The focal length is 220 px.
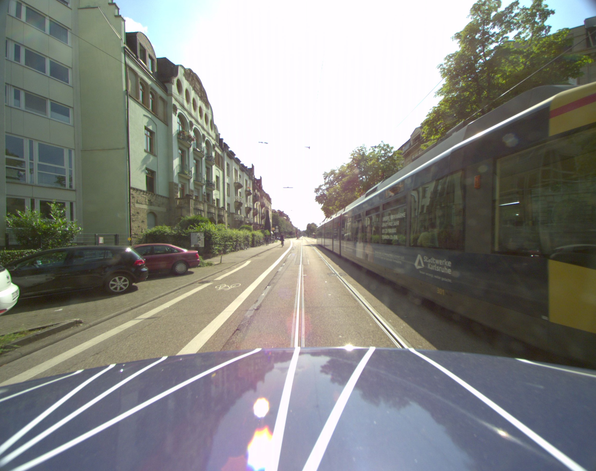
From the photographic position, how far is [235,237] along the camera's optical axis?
71.7 ft

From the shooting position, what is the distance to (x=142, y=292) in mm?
7152

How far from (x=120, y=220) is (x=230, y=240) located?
8.10m

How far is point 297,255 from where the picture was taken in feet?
60.3

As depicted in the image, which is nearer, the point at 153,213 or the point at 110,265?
the point at 110,265

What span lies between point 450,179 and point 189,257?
32.1 ft

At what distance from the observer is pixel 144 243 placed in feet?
58.2

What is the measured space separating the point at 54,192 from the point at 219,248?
1108 cm

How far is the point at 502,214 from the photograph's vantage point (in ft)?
8.77

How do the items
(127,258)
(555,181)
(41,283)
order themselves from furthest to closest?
(127,258) > (41,283) > (555,181)

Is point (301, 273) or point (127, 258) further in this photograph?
point (301, 273)

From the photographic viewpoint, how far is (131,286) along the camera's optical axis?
6.68 m

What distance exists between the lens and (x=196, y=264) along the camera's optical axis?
32.9ft

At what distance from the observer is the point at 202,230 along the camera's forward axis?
16647mm

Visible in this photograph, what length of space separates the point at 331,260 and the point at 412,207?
9476mm

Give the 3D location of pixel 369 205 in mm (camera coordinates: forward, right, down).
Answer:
(7765, 2508, -1034)

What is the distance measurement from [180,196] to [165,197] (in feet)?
8.28

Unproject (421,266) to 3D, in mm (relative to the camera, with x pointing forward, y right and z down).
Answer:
(4347, 2416, 614)

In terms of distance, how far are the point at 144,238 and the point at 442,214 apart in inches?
791

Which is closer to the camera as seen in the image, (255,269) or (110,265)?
(110,265)

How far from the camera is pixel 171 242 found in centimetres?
1638

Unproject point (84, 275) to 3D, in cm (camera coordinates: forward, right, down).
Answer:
(597, -575, 108)

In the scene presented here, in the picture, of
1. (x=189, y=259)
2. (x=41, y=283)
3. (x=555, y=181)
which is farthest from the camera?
(x=189, y=259)
